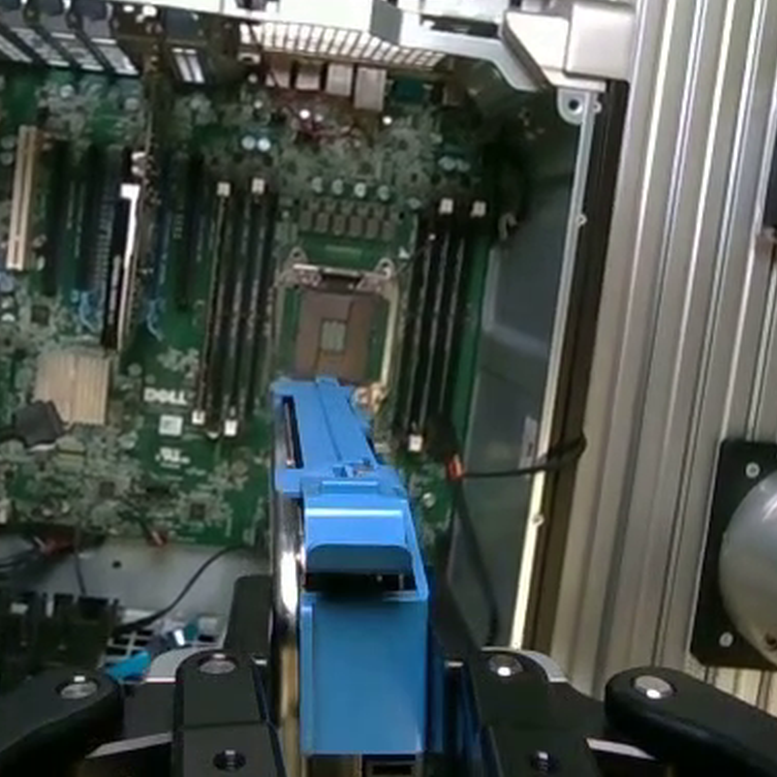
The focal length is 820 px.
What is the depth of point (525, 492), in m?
0.38
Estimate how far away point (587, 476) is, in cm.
55.4
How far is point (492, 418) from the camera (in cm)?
47.6
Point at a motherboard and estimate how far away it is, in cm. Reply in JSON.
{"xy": [180, 251], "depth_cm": 50.5}
